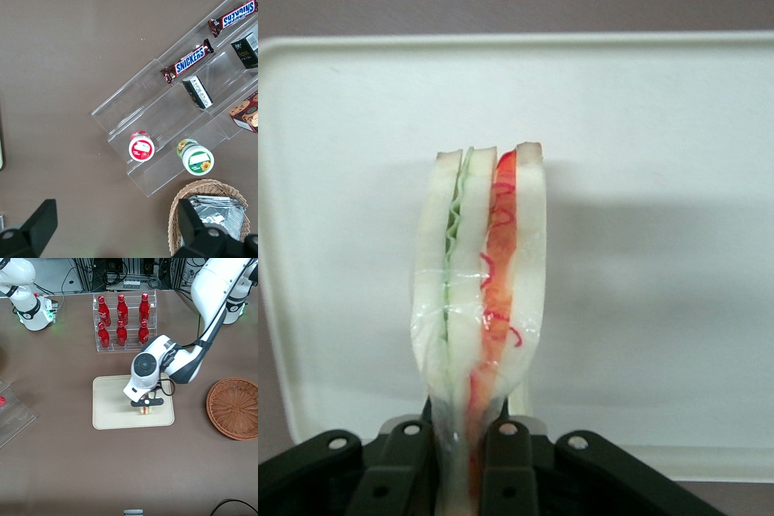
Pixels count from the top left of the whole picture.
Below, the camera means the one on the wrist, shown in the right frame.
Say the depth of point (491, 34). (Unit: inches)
Around 8.3 inches
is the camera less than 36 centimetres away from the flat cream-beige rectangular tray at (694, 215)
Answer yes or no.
Yes
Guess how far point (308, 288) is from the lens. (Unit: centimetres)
Around 25.2 centimetres
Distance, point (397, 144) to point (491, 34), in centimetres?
Around 7.5 centimetres
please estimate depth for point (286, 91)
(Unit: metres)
Around 0.220 metres
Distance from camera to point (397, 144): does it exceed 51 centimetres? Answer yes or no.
No
